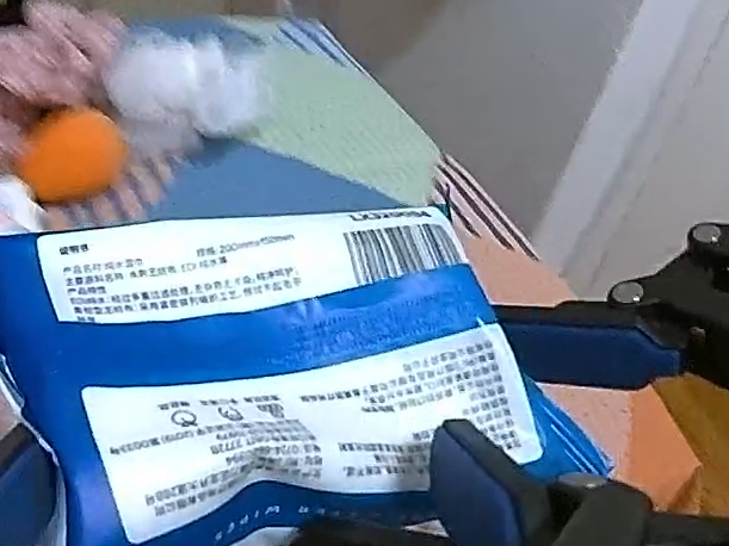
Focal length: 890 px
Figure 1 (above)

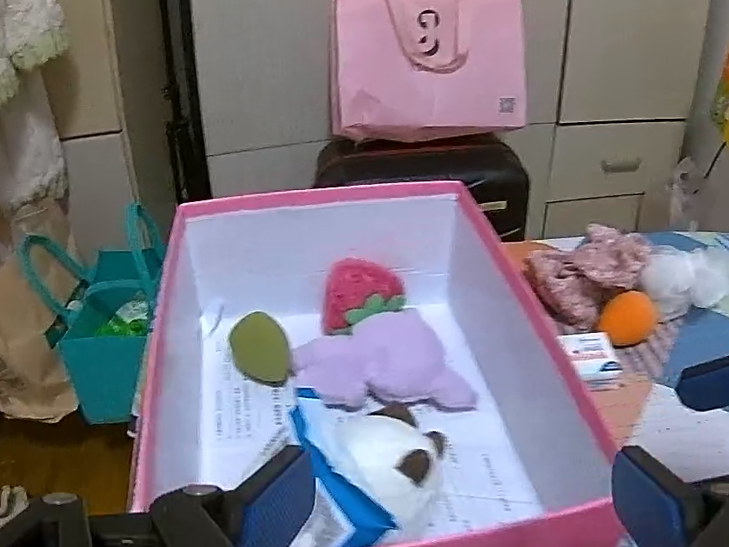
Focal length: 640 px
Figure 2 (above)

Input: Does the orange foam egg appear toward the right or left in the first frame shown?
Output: Left.
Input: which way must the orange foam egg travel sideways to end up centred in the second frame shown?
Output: Left.
